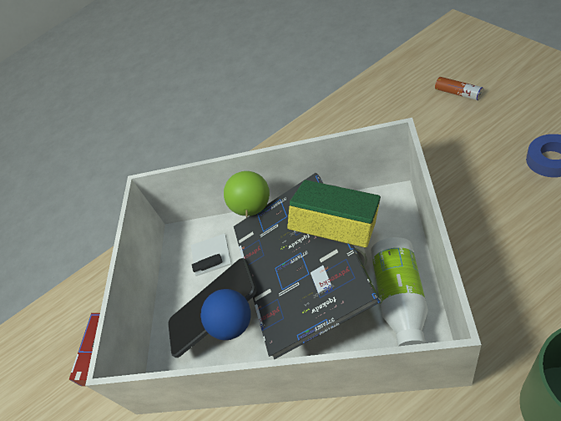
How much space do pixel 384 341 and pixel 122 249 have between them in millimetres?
350

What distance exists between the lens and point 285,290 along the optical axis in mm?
566

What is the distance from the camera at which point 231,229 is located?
73.6cm

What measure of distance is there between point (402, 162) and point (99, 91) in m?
2.09

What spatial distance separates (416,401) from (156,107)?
1.93 metres

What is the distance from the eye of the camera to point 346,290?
0.52m

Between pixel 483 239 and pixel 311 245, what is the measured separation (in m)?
0.23

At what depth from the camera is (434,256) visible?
596 millimetres

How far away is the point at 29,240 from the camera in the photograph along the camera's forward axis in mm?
1874

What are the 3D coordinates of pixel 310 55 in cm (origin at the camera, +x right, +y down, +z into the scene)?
(13.0, -68.4, 214.0)

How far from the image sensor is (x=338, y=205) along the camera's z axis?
0.55 metres

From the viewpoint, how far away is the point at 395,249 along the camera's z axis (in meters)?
0.59

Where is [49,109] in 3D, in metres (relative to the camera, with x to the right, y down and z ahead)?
(-1.186, -0.522, 2.408)

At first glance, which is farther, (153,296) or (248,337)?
(153,296)

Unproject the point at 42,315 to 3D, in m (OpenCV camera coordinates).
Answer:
(-0.370, 0.163, 0.727)

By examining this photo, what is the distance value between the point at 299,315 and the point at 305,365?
0.243ft

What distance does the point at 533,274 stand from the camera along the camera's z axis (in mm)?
593

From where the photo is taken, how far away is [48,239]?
6.080 feet

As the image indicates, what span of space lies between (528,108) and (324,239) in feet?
1.33
